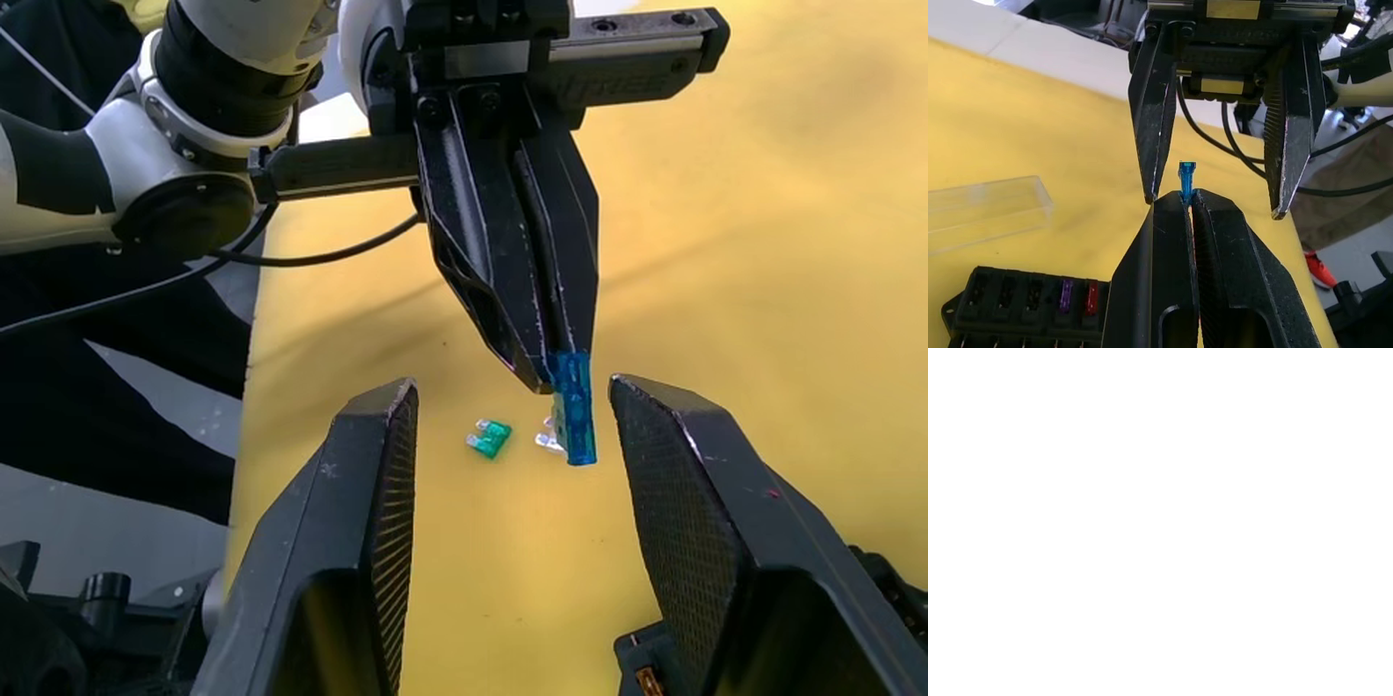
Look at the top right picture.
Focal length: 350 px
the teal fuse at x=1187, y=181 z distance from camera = 109mm
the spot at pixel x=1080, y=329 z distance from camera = 192mm
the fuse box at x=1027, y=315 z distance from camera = 190mm
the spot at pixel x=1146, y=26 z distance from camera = 139mm
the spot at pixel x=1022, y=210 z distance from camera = 284mm
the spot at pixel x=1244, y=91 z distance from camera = 165mm
